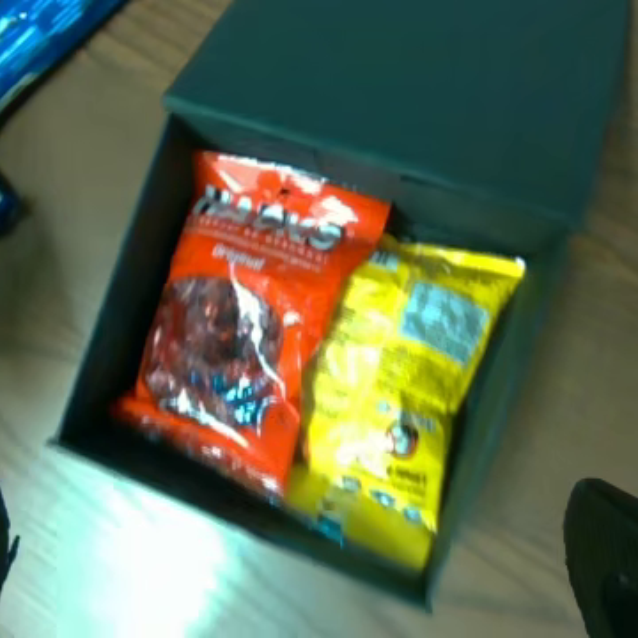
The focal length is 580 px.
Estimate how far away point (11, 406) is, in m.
0.383
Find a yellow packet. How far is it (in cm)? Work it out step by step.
Position in the image: (427, 293)
Edge pixels: (359, 492), (444, 248)
Size in pixels = √((444 − 359)² + (492 − 248)²) = 258 px
Real size ≈ 13.5 cm
Distance from the camera = focal length × real size ÷ size in pixels = 580 × 13.5 ÷ 258 = 30.3 cm
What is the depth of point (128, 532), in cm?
36.2
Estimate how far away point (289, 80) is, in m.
0.282
